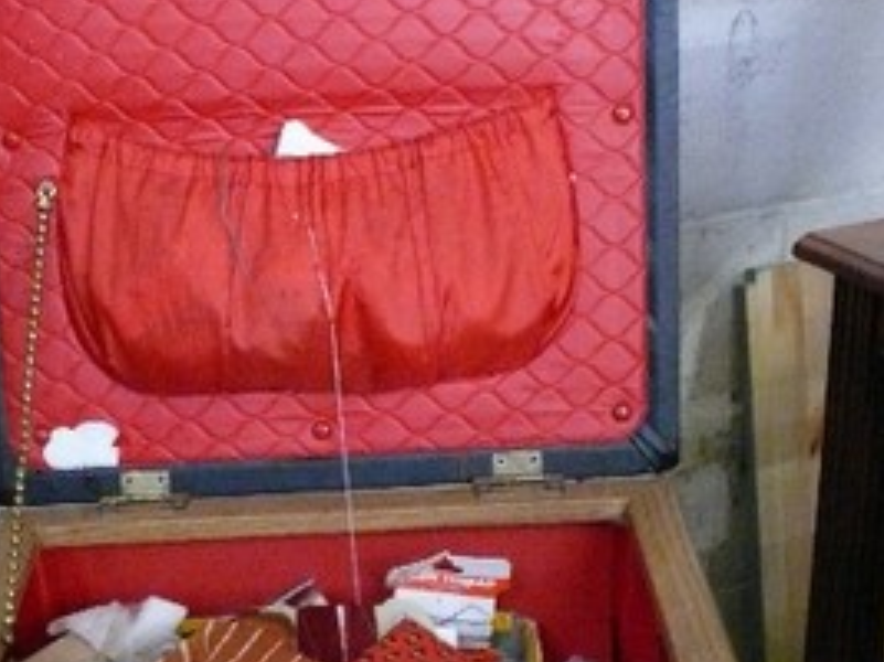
is the wooden furniture at <855, 494> nearer to camera compared to the point at <438, 196> Answer: No
How far does the red satin pocket at <319, 259> lie from the point of view of this shot in centimetres? Roughly is fine. Don't use digits. Answer: One hundred twenty-three centimetres
The hanging string at <339, 412> is how far from the camera in centimetres? Roughly is fine. Don't use digits. Answer: One hundred twenty-eight centimetres
What is the distance between the camera and the point at <200, 577> in centimetres? Roughly is fine. Don't use digits. Answer: One hundred thirty centimetres
What depth would a depth sensor at the camera report for the point at <326, 521> in centimetres? Roughly is fine. Don't use digits. Answer: One hundred twenty-seven centimetres
Find the distance between the red satin pocket at <319, 259> and the hanging string at <339, 412>. Report lengths in centimetres. Roughly is fine. Don't use digits. Answer: Nine centimetres
How far does the point at <438, 196> sit from the wooden furniture at <855, 494> in centimetres? Roughly is fine. Don't use digits. Answer: Fifty centimetres
